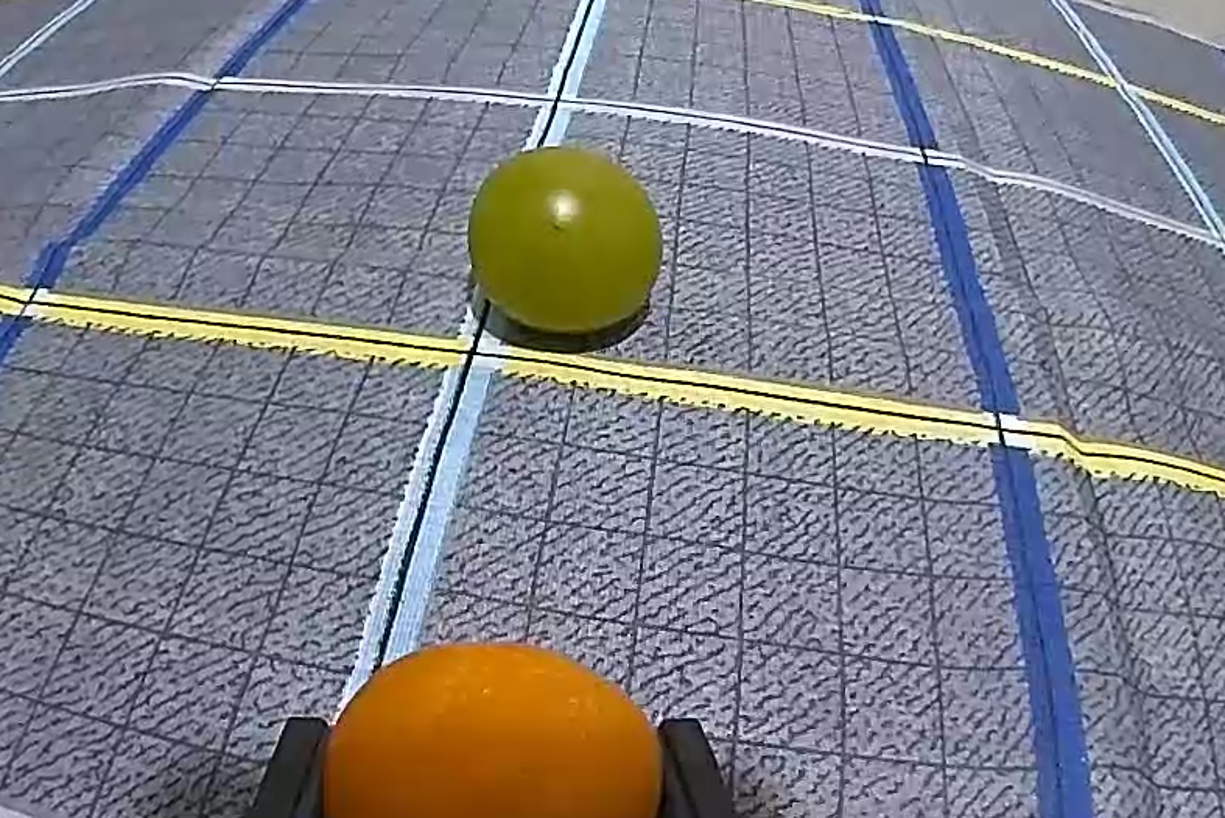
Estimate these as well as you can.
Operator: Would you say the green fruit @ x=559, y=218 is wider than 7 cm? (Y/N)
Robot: N.
